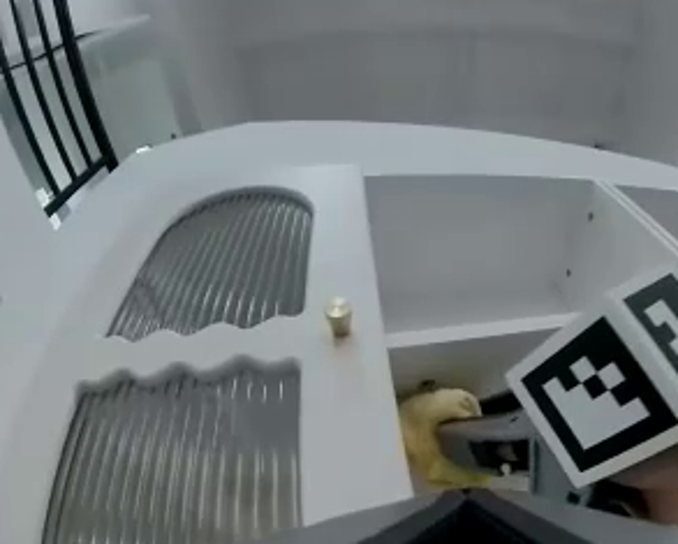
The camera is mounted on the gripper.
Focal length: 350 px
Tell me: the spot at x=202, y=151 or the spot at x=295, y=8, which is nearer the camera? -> spot at x=202, y=151
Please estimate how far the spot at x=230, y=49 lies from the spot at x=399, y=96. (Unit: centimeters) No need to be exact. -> 168
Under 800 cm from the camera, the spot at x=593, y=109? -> Yes
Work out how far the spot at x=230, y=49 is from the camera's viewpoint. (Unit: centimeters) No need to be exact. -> 319
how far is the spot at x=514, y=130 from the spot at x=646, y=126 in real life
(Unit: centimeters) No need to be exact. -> 164
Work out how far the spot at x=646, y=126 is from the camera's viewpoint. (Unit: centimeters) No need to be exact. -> 289
